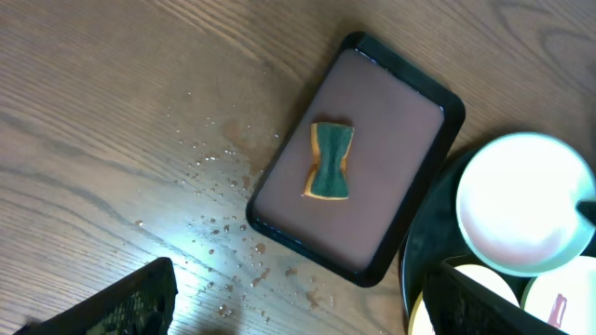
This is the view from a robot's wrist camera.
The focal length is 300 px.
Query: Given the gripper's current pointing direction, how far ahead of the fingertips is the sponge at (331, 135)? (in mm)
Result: ~277 mm.
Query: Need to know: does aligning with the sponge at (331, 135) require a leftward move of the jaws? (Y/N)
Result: N.
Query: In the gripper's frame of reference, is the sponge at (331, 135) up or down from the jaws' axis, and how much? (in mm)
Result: 54 mm down.
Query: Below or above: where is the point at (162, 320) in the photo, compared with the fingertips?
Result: Below.
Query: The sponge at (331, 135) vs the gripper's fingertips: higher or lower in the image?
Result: Higher.
